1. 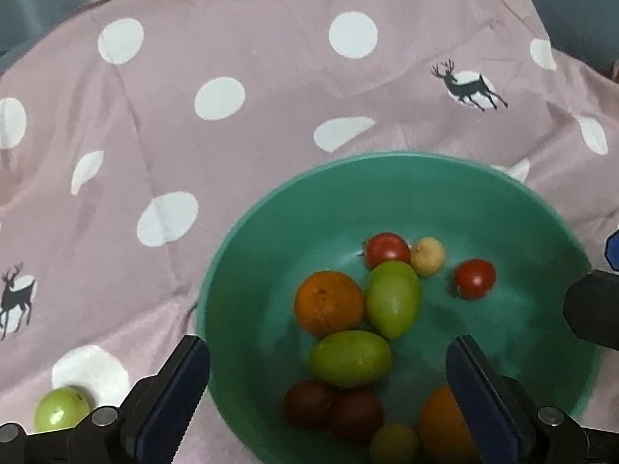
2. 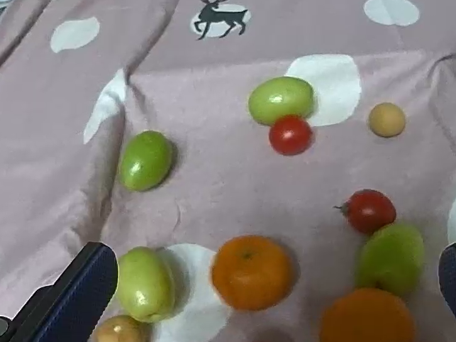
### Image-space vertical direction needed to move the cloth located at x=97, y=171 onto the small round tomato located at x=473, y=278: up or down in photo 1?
Down

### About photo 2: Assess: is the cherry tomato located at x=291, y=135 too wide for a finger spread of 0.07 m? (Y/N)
N

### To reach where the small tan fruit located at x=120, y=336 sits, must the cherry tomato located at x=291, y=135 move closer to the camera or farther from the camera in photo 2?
Closer

